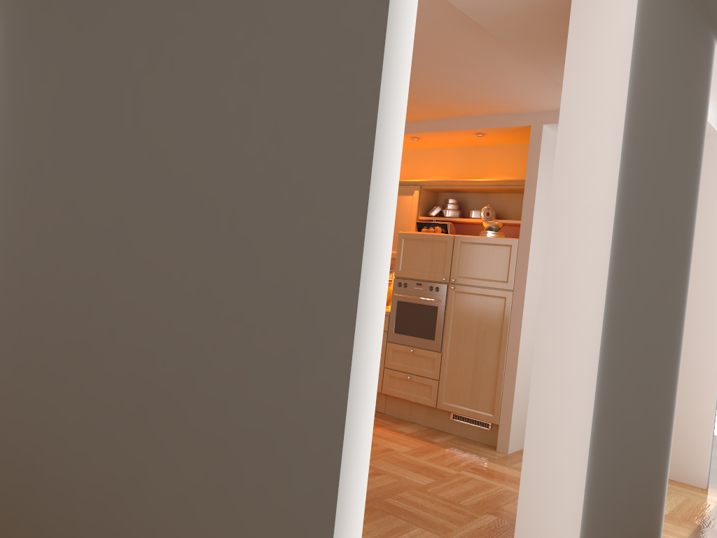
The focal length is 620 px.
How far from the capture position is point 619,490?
2604mm

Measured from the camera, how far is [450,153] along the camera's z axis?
20.0 feet

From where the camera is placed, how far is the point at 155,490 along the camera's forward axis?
1779 mm

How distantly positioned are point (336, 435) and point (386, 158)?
2.02ft

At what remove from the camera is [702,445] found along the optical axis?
4.55m

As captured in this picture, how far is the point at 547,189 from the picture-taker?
16.5ft

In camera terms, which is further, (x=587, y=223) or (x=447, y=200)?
(x=447, y=200)

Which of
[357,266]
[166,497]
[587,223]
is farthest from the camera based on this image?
[587,223]

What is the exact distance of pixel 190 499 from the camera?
1673mm

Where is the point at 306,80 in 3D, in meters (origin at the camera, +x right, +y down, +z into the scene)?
(-0.12, -0.45, 1.48)

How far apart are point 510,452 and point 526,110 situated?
2.69m

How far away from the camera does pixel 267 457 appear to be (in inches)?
58.6

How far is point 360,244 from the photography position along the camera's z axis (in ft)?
4.40

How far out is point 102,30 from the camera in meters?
2.15

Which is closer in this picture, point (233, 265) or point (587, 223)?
point (233, 265)

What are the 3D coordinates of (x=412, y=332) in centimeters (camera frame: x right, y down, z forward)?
(48, 56, 554)

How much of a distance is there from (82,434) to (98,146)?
97cm

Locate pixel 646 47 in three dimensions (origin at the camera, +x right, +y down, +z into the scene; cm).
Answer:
(111, -85, 238)

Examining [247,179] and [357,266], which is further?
[247,179]

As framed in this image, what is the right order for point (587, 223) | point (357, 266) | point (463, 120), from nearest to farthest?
1. point (357, 266)
2. point (587, 223)
3. point (463, 120)

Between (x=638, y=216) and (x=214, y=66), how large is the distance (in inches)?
68.2

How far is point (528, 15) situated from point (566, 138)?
2.74ft

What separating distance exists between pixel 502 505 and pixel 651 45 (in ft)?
8.81
